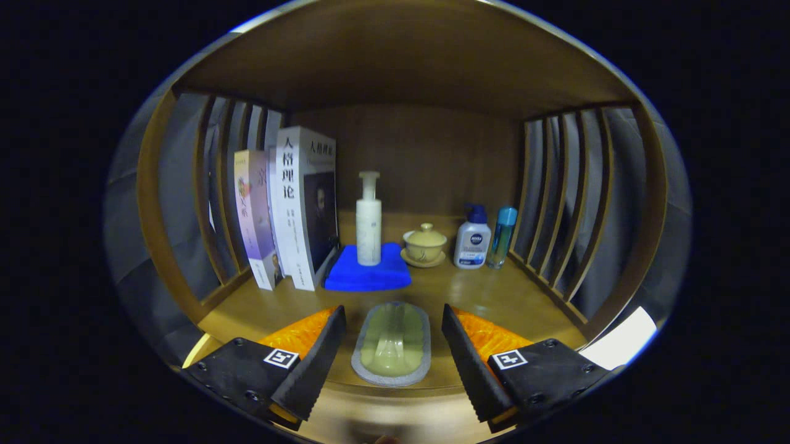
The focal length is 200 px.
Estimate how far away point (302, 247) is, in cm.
25.6
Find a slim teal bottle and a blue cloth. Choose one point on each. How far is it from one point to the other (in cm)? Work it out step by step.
Slim teal bottle: at (506, 219), depth ≈ 32.6 cm
Blue cloth: at (352, 276), depth ≈ 29.5 cm
Offset across the image ≈ 28.1 cm
Depth offset = 32.6 - 29.5 = 3.1 cm
Straight-line distance = √(offset across the image² + depth offset²) = √(28.1² + 3.1²) = 28.3 cm
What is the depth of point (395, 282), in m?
0.301
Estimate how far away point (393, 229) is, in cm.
43.3
